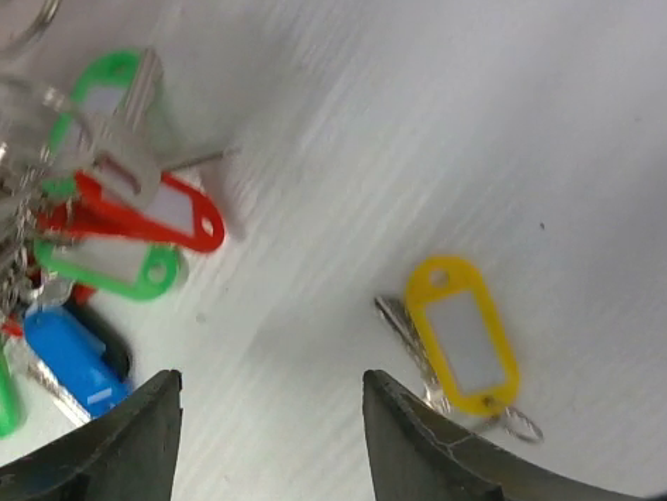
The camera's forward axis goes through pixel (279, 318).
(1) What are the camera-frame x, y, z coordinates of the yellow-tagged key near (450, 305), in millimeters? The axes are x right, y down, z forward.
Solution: (49, -4, 158)
